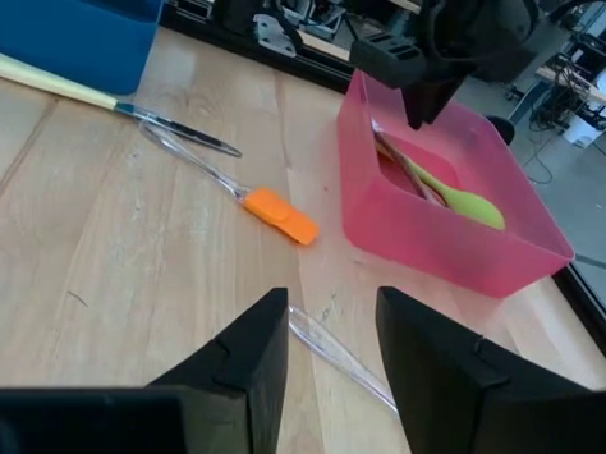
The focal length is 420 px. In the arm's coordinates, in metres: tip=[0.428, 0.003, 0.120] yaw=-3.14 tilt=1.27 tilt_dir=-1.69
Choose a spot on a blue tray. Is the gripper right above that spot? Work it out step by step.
Blue tray: pixel (82, 39)
Going straight down, the gripper lands: below the picture
Offset right in the picture ≈ -0.157 m
Offset up in the picture ≈ 0.256 m
Picture right, in the arm's axes = (cos(yaw), sin(yaw)) = (cos(-3.14), sin(-3.14)) = (-1.000, -0.002)
Picture up, in the arm's axes = (-sin(yaw), cos(yaw)) = (0.002, -1.000)
Move = offset right × picture right + offset up × picture up = -0.157 × (-1.000, -0.002) + 0.256 × (0.002, -1.000) = (0.158, -0.256) m
Goal = tip + move = (0.428, 0.003) + (0.158, -0.256) = (0.586, -0.253) m
Distance to move = √(0.158² + (-0.256)²) = 0.301 m
Lined up (within 0.02 m)? 0.301 ≥ 0.02, so no
